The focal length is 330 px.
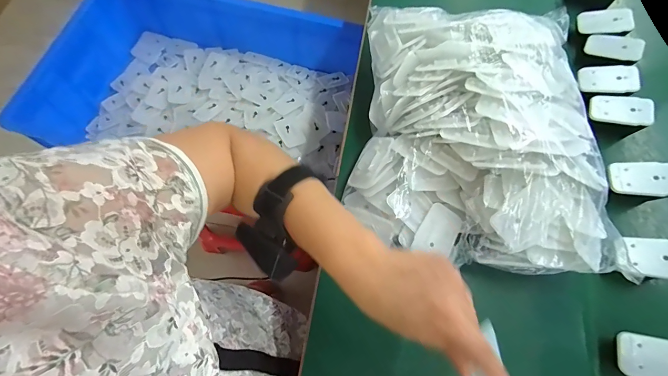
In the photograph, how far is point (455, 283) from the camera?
0.234m

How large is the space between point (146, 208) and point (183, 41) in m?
0.709

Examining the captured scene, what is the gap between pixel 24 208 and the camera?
0.151m

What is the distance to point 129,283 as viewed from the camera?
16.9 centimetres

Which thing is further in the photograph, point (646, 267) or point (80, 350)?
point (646, 267)

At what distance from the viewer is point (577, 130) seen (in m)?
0.336

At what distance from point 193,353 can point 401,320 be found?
14.4 cm

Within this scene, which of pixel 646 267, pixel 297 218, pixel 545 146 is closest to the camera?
pixel 297 218

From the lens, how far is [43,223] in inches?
6.12

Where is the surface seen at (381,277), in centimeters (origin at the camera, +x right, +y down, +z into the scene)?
(3.6, 6.8, 24.5)

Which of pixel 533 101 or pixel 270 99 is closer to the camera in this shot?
pixel 533 101

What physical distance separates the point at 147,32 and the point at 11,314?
796mm

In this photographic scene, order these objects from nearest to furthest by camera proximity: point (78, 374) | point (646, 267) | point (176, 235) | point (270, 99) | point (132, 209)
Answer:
point (78, 374) < point (132, 209) < point (176, 235) < point (646, 267) < point (270, 99)

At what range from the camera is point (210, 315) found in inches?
15.09

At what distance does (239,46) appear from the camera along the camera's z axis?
0.762 meters

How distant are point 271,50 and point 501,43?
532mm

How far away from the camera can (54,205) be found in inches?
6.36

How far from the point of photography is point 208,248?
106.1cm

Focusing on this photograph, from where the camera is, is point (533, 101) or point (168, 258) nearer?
point (168, 258)

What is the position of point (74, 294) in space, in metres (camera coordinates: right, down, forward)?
(-0.116, 0.048, 0.146)

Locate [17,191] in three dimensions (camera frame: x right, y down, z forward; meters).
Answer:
(-0.147, 0.002, 0.152)

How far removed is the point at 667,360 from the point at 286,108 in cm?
64.1

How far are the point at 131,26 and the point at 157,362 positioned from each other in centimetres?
78.8
